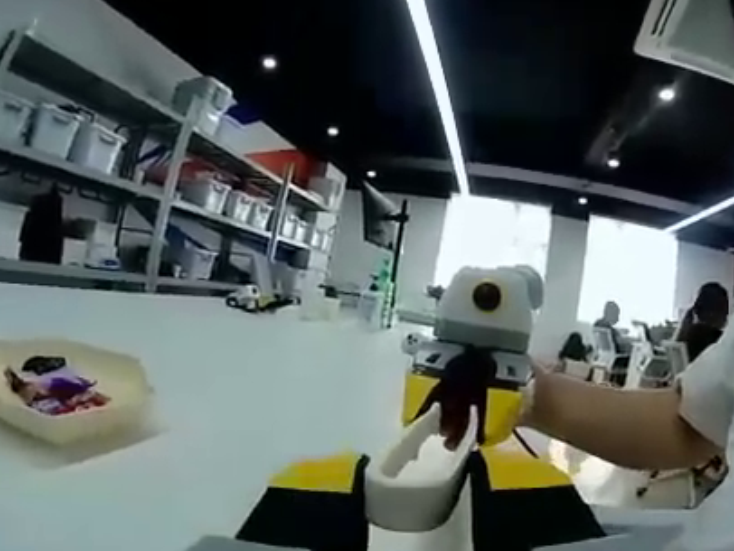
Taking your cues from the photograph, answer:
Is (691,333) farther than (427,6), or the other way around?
(427,6)

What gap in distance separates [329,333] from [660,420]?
932 mm

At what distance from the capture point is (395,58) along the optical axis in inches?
114.11

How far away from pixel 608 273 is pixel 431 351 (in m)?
5.845

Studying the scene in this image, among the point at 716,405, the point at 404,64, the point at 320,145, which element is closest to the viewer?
the point at 716,405

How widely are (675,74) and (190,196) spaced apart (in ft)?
12.915

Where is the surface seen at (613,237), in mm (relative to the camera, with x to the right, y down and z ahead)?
(3751, -613, 4953)

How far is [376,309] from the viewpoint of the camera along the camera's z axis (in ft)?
4.396

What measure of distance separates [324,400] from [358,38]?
303.0 cm

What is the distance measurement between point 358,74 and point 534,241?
361.2cm

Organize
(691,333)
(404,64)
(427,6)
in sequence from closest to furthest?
(691,333) → (427,6) → (404,64)

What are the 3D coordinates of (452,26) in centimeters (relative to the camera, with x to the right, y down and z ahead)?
(57.8, -188.1, 237.1)

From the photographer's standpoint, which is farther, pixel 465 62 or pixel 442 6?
pixel 465 62

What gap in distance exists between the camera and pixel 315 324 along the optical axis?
1251mm

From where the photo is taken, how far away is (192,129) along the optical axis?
2320 millimetres

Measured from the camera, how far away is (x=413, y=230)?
584.8 cm

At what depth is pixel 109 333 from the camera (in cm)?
53.6

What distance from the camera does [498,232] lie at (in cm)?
551.3

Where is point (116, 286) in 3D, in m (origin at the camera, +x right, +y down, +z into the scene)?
(-1.822, 0.065, 2.328)

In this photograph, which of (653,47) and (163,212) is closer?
(653,47)

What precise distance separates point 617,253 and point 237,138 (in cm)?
533.1

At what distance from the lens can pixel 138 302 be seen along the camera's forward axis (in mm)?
954

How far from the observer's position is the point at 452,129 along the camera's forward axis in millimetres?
3476
